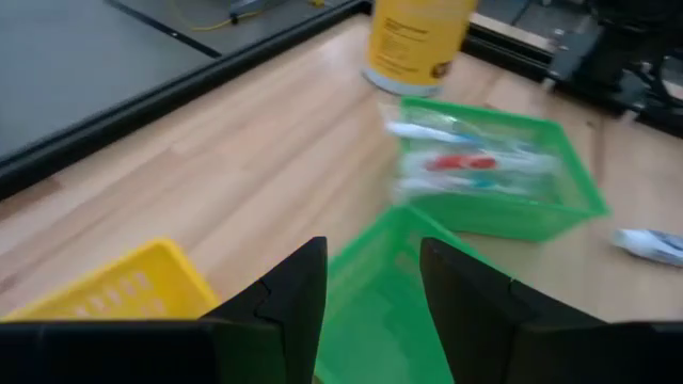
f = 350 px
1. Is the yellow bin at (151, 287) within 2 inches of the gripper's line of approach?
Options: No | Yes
No
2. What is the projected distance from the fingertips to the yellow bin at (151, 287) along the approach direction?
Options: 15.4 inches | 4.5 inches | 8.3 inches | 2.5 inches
2.5 inches
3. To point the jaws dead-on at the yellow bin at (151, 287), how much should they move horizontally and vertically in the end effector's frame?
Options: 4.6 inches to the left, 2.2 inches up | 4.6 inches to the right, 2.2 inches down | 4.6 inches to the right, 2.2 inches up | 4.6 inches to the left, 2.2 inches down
4.6 inches to the left, 2.2 inches down
